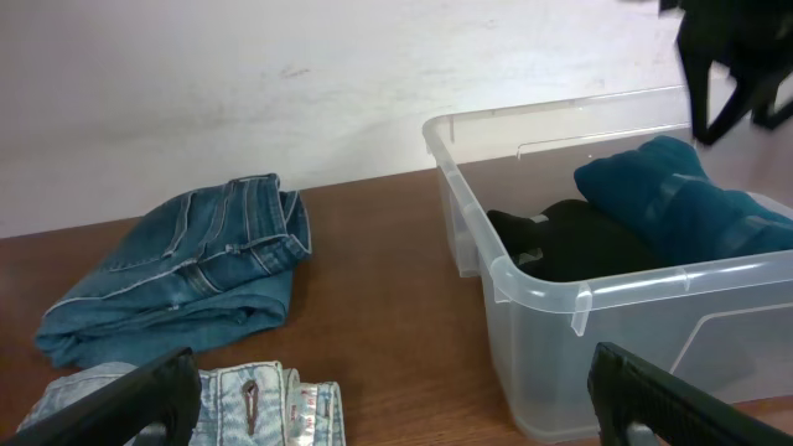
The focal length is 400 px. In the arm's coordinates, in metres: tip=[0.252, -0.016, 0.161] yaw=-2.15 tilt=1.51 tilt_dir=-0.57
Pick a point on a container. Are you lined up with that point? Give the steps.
Container: pixel (700, 316)
Where the gripper would land, going straight down: below the picture
Gap right in the picture ≈ 0.138 m
Gap up in the picture ≈ 0.077 m
Picture right, in the arm's axes = (cos(yaw), sin(yaw)) = (cos(-2.15), sin(-2.15)) = (-0.547, -0.837)
Picture up, in the arm's axes = (-sin(yaw), cos(yaw)) = (0.837, -0.547)
Move = gap right × picture right + gap up × picture up = 0.138 × (-0.547, -0.837) + 0.077 × (0.837, -0.547) = (-0.011, -0.158) m
Goal = tip + move = (0.252, -0.016) + (-0.011, -0.158) = (0.241, -0.174) m
Distance to move = √((-0.011)² + (-0.158)²) = 0.158 m
Lined up (within 0.02 m)? 0.158 ≥ 0.02, so no
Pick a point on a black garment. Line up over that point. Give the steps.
Black garment: pixel (568, 245)
Where the gripper would land, going straight down: below the picture
Gap right in the picture ≈ 0.123 m
Gap up in the picture ≈ 0.198 m
Picture right, in the arm's axes = (cos(yaw), sin(yaw)) = (cos(-2.15), sin(-2.15)) = (-0.547, -0.837)
Picture up, in the arm's axes = (-sin(yaw), cos(yaw)) = (0.837, -0.547)
Move = gap right × picture right + gap up × picture up = 0.123 × (-0.547, -0.837) + 0.198 × (0.837, -0.547) = (0.098, -0.211) m
Goal = tip + move = (0.252, -0.016) + (0.098, -0.211) = (0.350, -0.227) m
Distance to move = √(0.098² + (-0.211)²) = 0.233 m
Lined up before moving (within 0.02 m)? 0.233 ≥ 0.02, so no
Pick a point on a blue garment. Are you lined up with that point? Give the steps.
Blue garment: pixel (700, 222)
Where the gripper would land, going straight down: below the picture
Gap right in the picture ≈ 0.224 m
Gap up in the picture ≈ 0.200 m
Picture right, in the arm's axes = (cos(yaw), sin(yaw)) = (cos(-2.15), sin(-2.15)) = (-0.547, -0.837)
Picture up, in the arm's axes = (-sin(yaw), cos(yaw)) = (0.837, -0.547)
Move = gap right × picture right + gap up × picture up = 0.224 × (-0.547, -0.837) + 0.200 × (0.837, -0.547) = (0.045, -0.297) m
Goal = tip + move = (0.252, -0.016) + (0.045, -0.297) = (0.297, -0.313) m
Distance to move = √(0.045² + (-0.297)²) = 0.300 m
Lined up (within 0.02 m)? 0.300 ≥ 0.02, so no
